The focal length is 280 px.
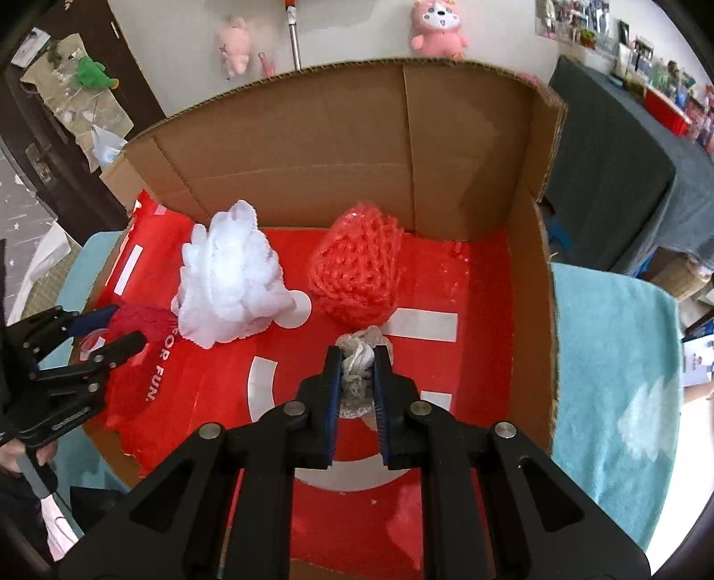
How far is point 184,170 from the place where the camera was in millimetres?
201

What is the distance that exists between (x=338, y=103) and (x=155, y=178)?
0.22 m

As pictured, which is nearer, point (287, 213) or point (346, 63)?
point (346, 63)

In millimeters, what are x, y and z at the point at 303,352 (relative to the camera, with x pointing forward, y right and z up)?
(187, -36, -48)

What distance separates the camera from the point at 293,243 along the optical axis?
0.780 feet

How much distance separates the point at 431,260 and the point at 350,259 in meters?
0.07

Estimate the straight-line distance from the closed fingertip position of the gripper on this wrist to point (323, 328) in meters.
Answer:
0.07

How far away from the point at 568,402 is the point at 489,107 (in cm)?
19.1

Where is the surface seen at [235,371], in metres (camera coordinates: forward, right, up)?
(0.186, -0.089, -0.065)

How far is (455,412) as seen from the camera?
147mm

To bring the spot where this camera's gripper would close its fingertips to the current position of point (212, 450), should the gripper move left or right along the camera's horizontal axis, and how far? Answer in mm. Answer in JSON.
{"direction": "left", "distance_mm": 37}

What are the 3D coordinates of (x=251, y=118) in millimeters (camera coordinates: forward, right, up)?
(149, -68, 110)

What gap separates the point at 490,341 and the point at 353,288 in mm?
92

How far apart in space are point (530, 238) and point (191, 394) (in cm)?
26.0

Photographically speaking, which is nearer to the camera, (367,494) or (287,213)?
(367,494)

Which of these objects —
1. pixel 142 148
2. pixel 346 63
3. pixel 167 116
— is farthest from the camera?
pixel 167 116

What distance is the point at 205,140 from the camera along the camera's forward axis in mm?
169

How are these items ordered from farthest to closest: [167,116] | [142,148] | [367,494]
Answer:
[167,116] → [142,148] → [367,494]

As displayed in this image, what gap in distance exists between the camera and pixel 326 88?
0.12 meters

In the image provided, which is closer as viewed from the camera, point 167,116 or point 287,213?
point 287,213

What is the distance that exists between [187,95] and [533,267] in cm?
157.5

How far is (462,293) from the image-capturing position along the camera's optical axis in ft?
0.61

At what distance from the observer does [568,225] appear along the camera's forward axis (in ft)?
2.17

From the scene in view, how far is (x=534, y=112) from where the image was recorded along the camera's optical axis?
0.09 meters

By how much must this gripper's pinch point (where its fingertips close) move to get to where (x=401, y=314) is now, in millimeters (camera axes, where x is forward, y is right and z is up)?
(60, 32, 16)

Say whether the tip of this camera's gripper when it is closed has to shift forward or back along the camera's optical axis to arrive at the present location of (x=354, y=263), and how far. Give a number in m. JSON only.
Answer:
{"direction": "forward", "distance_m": 0.035}

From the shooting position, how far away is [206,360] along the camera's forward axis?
196 mm
